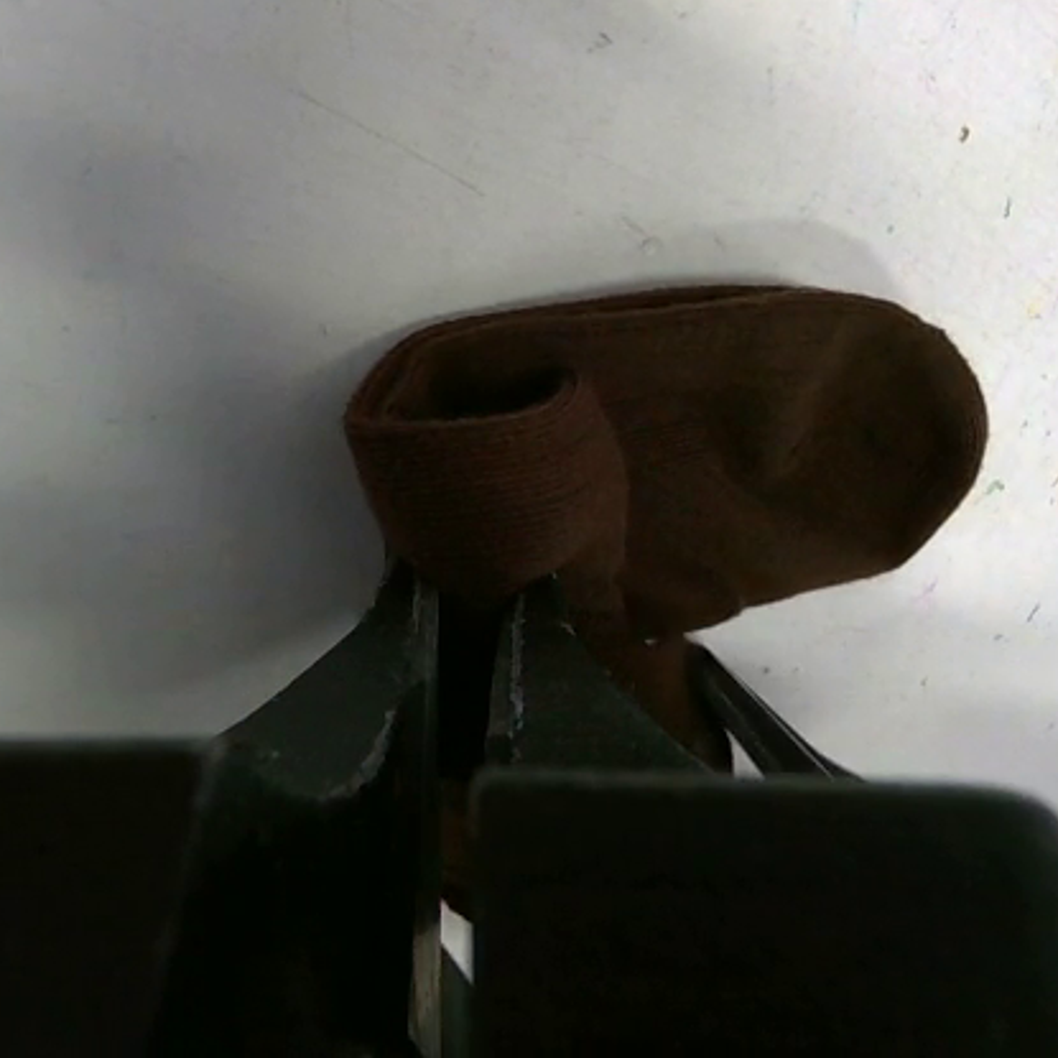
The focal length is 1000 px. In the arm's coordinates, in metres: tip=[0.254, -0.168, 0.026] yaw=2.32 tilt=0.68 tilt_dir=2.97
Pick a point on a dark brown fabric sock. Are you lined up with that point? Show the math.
Dark brown fabric sock: at (715, 452)
Going straight down, the gripper lands at: (423, 507)
Gap right in the image ≈ 0.048 m
Gap up in the image ≈ 0.005 m
Image right, in the arm's axes = (cos(yaw), sin(yaw)) = (cos(2.32), sin(2.32)) = (-0.681, 0.732)
Image up, in the arm's axes = (-sin(yaw), cos(yaw)) = (-0.732, -0.681)
Move = gap right · image right + gap up · image up = 0.048 · (-0.681, 0.732) + 0.005 · (-0.732, -0.681) = (-0.036, 0.032) m
Target = tip + move = (0.254, -0.168) + (-0.036, 0.032) = (0.218, -0.136) m
Distance to move = √((-0.036)² + 0.032²) = 0.048 m
Lined up (within 0.02 m)? 0.048 ≥ 0.02, so no
